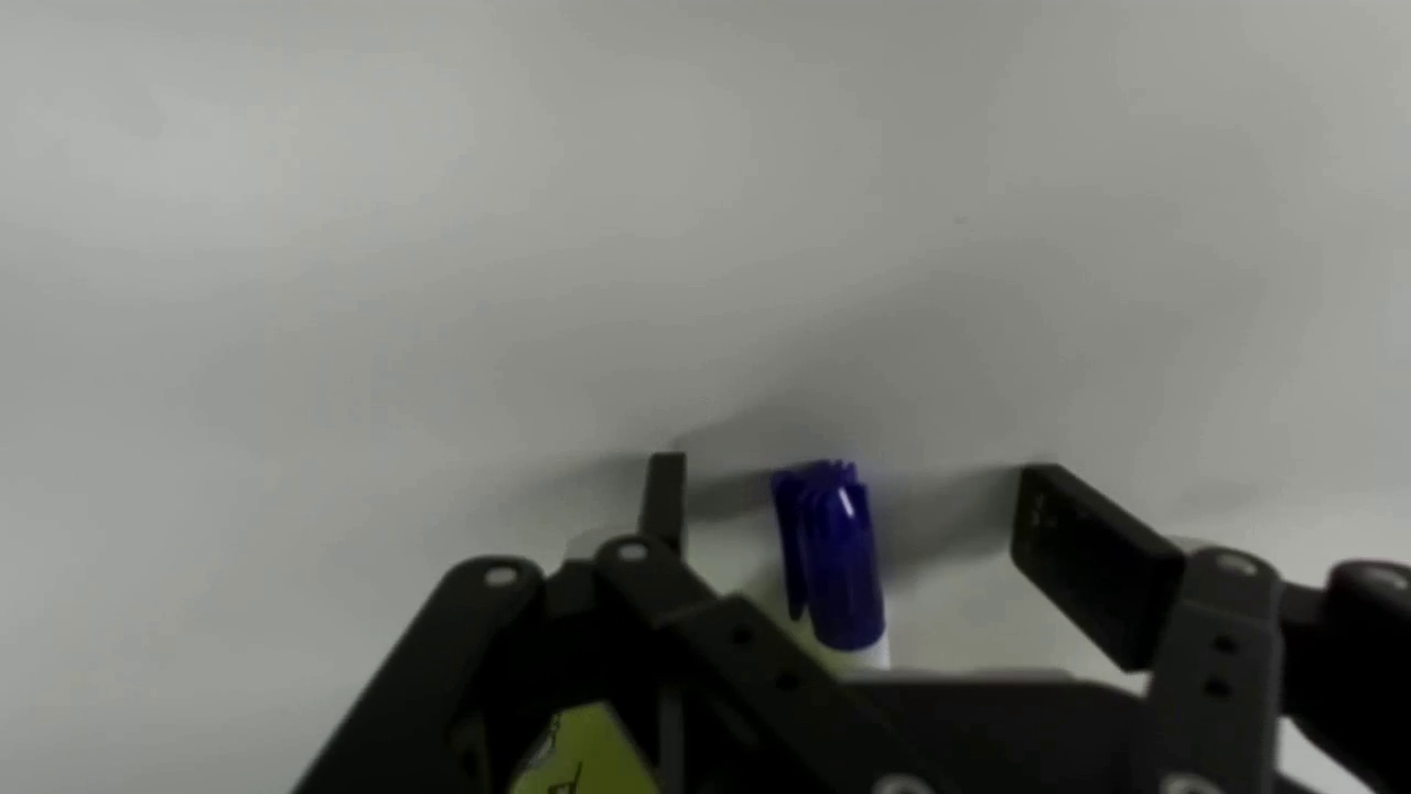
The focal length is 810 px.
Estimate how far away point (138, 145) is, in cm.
14.6
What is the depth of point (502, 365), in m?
0.162
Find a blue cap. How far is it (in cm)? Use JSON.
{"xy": [820, 494], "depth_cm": 15.9}
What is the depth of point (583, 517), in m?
0.179
